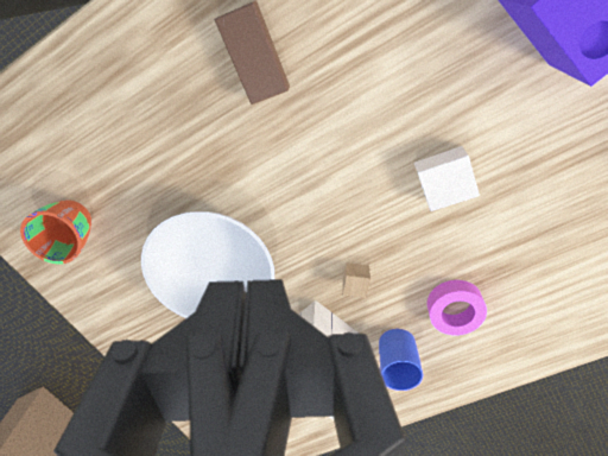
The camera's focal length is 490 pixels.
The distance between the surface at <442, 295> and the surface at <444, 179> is 12cm.
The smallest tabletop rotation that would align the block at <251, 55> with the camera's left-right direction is 69 deg.
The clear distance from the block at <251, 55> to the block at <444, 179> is 12cm.
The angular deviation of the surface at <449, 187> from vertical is 90 deg.
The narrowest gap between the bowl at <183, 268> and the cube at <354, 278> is 7cm.
